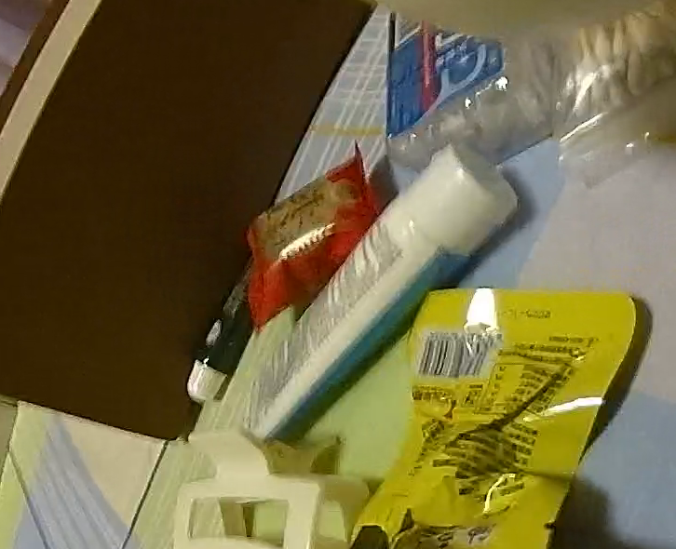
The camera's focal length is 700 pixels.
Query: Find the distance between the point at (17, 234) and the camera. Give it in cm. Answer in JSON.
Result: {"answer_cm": 25.5}
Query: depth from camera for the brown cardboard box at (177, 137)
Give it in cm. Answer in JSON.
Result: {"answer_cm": 29.1}
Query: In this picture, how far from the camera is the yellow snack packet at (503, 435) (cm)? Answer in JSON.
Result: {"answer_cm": 16.4}
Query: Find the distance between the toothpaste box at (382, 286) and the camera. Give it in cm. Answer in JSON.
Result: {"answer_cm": 20.9}
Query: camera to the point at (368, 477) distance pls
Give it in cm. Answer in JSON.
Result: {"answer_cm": 21.4}
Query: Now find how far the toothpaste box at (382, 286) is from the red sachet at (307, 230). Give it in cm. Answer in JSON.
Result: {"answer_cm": 5.2}
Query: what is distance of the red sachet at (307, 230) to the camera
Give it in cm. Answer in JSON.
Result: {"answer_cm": 25.1}
